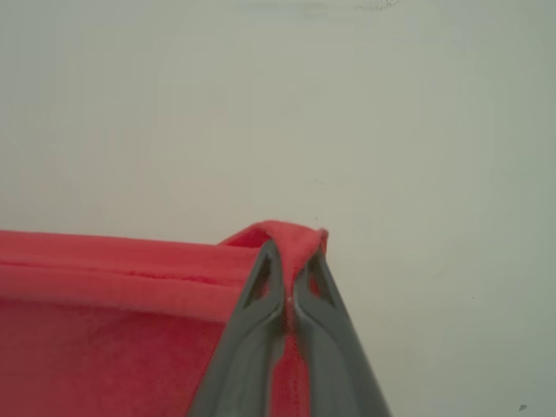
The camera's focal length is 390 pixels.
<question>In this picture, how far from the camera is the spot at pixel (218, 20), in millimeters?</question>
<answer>267 millimeters.</answer>
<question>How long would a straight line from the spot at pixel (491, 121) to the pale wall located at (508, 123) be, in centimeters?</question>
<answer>Just about 1.1 centimeters.</answer>
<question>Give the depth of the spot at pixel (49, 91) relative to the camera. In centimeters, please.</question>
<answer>Somewhere near 28.1 centimeters.</answer>
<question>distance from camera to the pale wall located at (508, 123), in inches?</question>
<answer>I'd say 9.9 inches.</answer>
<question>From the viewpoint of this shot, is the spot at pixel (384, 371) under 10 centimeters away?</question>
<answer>No.</answer>
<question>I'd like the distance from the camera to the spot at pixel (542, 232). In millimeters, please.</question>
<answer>I'd say 251 millimeters.</answer>
